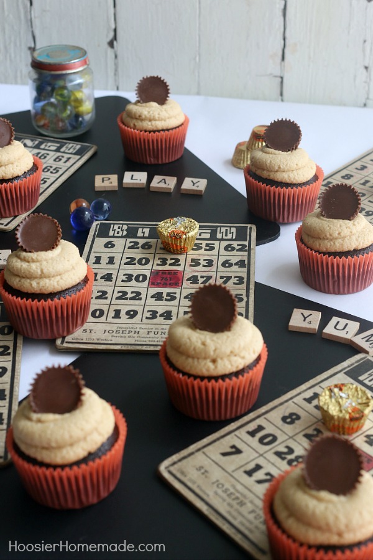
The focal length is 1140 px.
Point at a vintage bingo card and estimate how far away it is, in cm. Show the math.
Pixel: (156, 281)
Edges: (56, 341), (253, 244)
Apparent size = √((253 − 56)² + (341 − 244)²) = 220 px
Physical size ≈ 16.1 cm
Depth = focal length × physical size ÷ apparent size = 1140 × 16.1 ÷ 220 = 83.4 cm
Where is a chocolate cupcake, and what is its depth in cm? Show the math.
Pixel: (67, 442)
Edges: (53, 367), (78, 508)
Apparent size = √((78 − 53)² + (508 − 367)²) = 143 px
Physical size ≈ 7.9 cm
Depth = focal length × physical size ÷ apparent size = 1140 × 7.9 ÷ 143 = 63.0 cm
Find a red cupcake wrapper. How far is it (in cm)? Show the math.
Pixel: (72, 477)
Edges: (25, 486), (120, 465)
Apparent size = √((120 − 25)² + (486 − 465)²) = 97 px
Physical size ≈ 5.5 cm
Depth = focal length × physical size ÷ apparent size = 1140 × 5.5 ÷ 97 = 64.6 cm
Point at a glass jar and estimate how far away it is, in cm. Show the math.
Pixel: (61, 91)
Edges: (58, 45), (64, 137)
Apparent size = √((64 − 58)² + (137 − 45)²) = 92 px
Physical size ≈ 8.6 cm
Depth = focal length × physical size ÷ apparent size = 1140 × 8.6 ÷ 92 = 106.6 cm
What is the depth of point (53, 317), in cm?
76.5
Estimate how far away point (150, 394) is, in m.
0.73
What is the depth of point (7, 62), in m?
1.27
